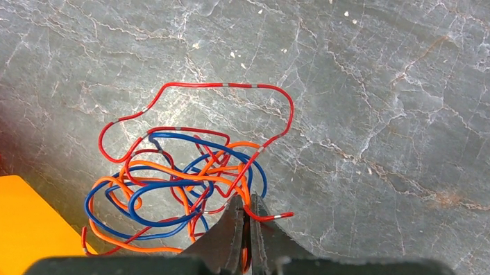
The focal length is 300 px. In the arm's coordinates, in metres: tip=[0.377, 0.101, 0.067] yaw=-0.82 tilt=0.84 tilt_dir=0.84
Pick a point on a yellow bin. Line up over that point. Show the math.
Yellow bin: at (13, 232)
Spot straight below the gripper: (256, 187)
Offset right in the picture ≈ -0.143 m
Offset up in the picture ≈ -0.024 m
Picture right, in the arm's axes = (cos(yaw), sin(yaw)) = (cos(-0.82), sin(-0.82)) = (0.682, -0.731)
Picture up, in the arm's axes = (-sin(yaw), cos(yaw)) = (0.731, 0.682)
Move = offset right · picture right + offset up · picture up = -0.143 · (0.682, -0.731) + (-0.024) · (0.731, 0.682) = (-0.115, 0.088) m
Target = tip + move = (0.377, 0.101) + (-0.115, 0.088) = (0.262, 0.189) m
Length of the move = √((-0.115)² + 0.088²) = 0.145 m
Lined up to begin with (within 0.02 m)? 0.145 ≥ 0.02, so no
